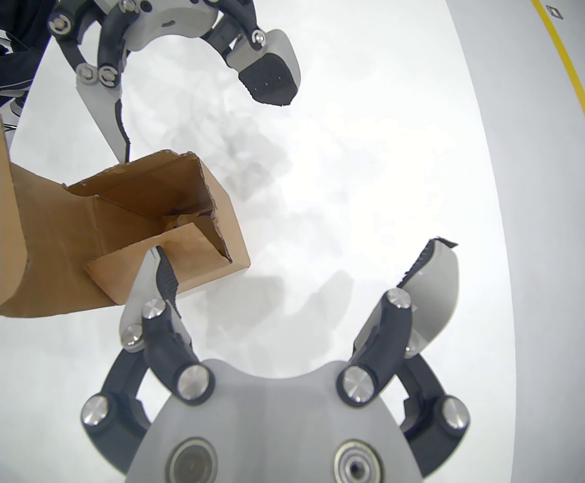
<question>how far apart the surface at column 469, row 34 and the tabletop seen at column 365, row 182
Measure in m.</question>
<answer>0.271 m</answer>
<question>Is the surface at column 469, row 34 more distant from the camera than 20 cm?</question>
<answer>yes</answer>
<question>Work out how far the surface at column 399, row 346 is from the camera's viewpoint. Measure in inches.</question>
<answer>2.5 in</answer>
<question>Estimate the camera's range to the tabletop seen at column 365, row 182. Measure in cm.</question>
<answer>23.2 cm</answer>
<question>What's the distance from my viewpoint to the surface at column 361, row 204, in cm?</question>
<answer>22.9 cm</answer>
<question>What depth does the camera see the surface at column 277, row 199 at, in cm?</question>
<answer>23.2 cm</answer>
